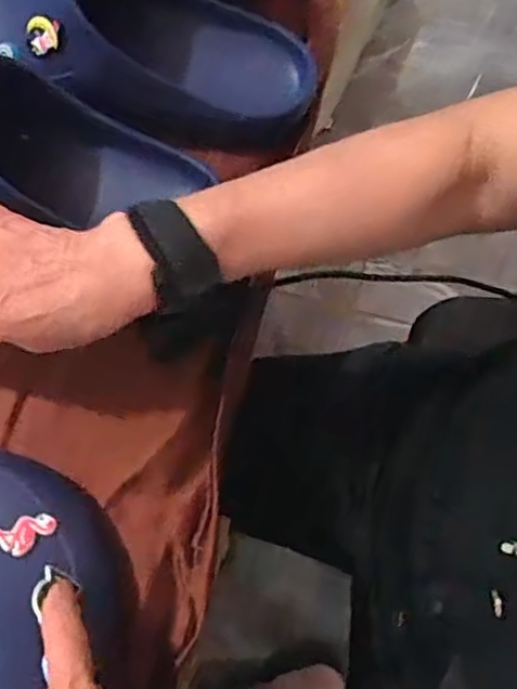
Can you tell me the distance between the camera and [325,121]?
1211 mm

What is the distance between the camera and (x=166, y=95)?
1.522ft

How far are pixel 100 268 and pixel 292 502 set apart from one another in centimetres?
25.5

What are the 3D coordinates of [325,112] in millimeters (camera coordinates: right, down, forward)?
(113, -407, 1207)

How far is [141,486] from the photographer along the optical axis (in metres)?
0.413

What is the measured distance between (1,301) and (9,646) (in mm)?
167

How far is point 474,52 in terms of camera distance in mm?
1301

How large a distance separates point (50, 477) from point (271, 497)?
0.626 ft

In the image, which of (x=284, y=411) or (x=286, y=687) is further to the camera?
(x=286, y=687)

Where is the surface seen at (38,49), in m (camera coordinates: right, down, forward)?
(-0.149, -0.199, 0.446)

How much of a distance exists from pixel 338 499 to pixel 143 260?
0.837 feet

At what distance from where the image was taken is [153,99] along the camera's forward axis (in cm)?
46.6

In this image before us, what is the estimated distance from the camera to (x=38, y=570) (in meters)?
0.353

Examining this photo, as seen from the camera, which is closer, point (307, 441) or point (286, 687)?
point (307, 441)

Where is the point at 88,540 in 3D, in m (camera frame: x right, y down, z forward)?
(-0.093, 0.105, 0.377)

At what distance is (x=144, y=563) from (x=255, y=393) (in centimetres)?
17.2

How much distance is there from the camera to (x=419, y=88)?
1.265 metres

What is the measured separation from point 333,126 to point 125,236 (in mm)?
922

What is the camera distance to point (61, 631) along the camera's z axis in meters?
0.327

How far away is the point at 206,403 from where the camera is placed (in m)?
0.441
